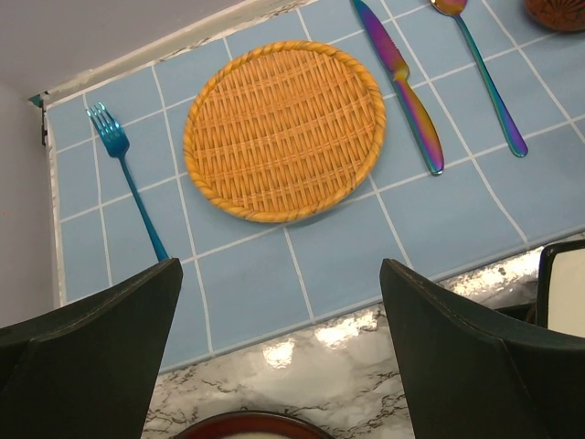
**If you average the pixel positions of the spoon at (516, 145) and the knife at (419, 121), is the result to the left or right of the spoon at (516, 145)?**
left

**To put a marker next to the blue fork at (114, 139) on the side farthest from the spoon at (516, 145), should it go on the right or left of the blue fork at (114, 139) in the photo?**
left

